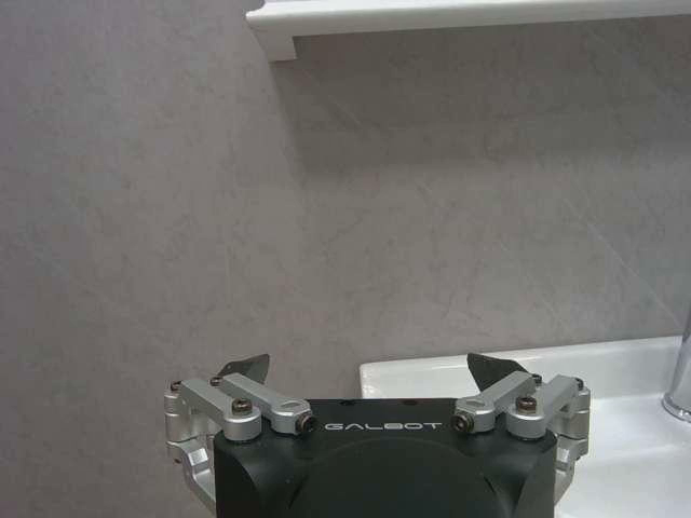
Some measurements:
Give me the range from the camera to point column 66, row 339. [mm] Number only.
526

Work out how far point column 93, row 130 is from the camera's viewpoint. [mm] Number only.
467

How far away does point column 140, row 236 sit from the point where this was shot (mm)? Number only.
499

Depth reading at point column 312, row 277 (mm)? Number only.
521

